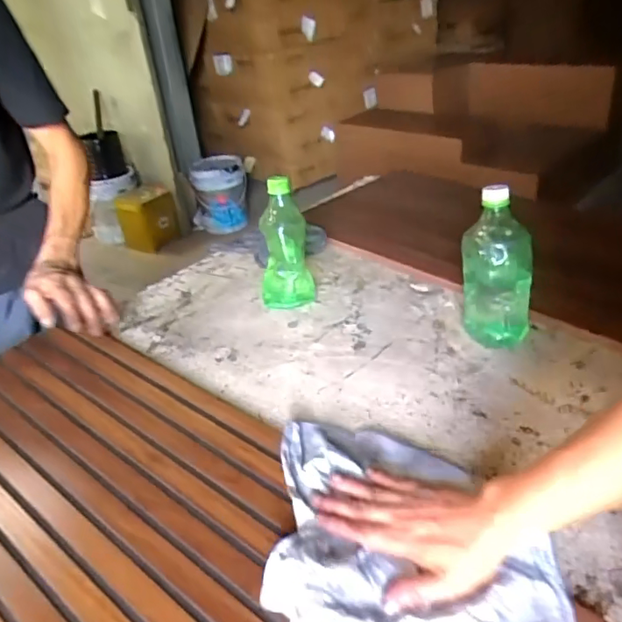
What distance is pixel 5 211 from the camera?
2.943ft

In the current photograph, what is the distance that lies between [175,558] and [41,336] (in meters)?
0.45

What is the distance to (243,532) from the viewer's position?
0.49 metres

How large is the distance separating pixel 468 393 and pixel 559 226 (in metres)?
0.85

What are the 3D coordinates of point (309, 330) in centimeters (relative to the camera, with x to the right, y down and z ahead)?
(-0.2, 2.8, 77.8)

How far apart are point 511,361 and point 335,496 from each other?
313mm

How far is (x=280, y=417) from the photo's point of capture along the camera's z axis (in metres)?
0.64

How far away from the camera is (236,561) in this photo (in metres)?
0.47

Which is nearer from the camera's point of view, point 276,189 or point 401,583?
point 401,583

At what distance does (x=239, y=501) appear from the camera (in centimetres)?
52.1

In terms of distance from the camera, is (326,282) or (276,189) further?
(326,282)

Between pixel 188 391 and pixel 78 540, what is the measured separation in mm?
214

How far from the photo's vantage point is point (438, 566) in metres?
0.42

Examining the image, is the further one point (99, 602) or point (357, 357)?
point (357, 357)

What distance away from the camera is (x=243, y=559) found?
0.47m

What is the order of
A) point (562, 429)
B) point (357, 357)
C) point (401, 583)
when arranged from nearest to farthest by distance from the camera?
1. point (401, 583)
2. point (562, 429)
3. point (357, 357)

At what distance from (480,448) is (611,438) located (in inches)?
7.96

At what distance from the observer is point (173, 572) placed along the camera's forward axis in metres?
0.46

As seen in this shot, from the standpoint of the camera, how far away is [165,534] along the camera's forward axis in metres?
0.49

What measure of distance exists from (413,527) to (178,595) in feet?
0.66

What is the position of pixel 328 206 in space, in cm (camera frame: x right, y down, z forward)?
(3.9, -23.0, 118.8)

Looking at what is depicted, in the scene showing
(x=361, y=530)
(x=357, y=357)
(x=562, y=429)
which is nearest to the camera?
(x=361, y=530)

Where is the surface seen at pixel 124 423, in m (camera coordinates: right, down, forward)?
(-0.216, 0.131, 0.627)
